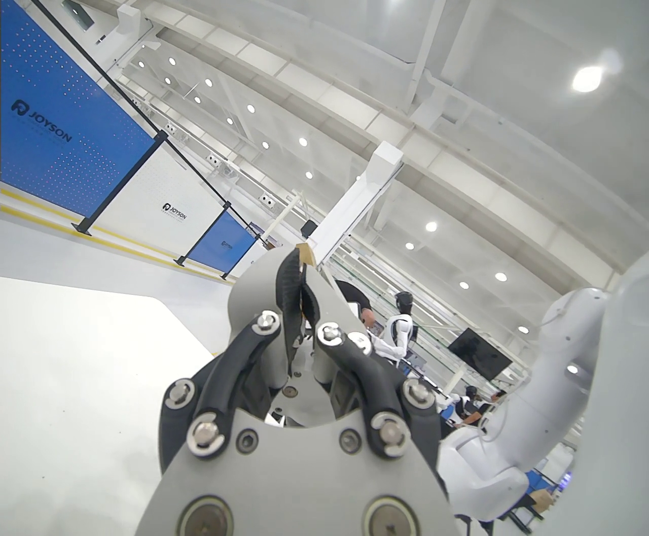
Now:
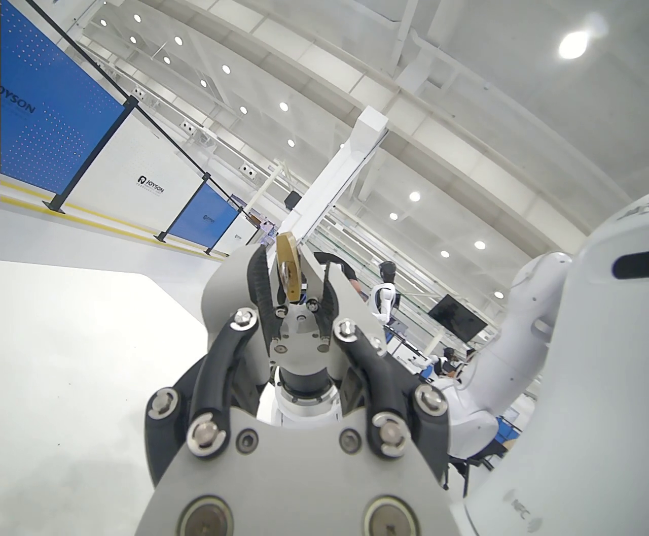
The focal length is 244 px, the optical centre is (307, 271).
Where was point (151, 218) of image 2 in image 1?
[172, 242]
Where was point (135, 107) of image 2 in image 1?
[164, 141]
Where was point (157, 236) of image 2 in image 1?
[176, 260]
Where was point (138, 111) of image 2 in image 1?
[167, 144]
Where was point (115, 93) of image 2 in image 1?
[147, 128]
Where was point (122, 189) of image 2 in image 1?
[147, 214]
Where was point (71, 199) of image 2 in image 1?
[98, 222]
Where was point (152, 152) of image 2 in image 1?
[178, 181]
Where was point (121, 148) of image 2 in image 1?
[149, 177]
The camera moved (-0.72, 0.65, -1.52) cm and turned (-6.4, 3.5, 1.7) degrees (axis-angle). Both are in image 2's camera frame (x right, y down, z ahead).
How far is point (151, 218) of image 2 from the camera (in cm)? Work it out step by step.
Match in image 1: (172, 242)
Lens distortion: small
Without the rotation = (172, 242) rotated by (6.4, -3.5, -1.7) degrees = (148, 217)
Shift in x = 148 - 151 = -3 px, too small to triangulate
Depth by eye: about 301.0 cm
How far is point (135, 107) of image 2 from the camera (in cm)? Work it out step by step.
Match in image 1: (164, 141)
Lens distortion: too large to triangulate
Depth by eye: about 198.0 cm
